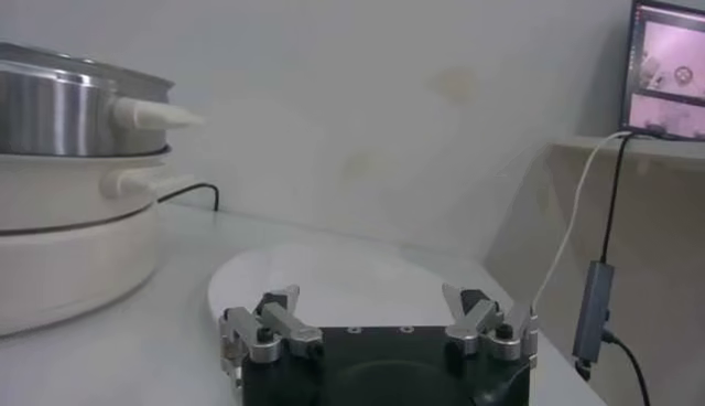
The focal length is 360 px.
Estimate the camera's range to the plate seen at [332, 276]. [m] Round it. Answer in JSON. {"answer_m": 0.50}
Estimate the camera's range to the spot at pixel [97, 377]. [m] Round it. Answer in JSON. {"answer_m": 0.27}
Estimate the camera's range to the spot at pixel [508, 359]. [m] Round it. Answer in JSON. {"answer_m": 0.14}
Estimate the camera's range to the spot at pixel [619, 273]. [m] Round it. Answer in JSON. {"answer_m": 0.71}
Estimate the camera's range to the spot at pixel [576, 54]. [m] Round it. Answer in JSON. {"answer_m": 0.67}
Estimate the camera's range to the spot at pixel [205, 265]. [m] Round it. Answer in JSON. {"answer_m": 0.48}
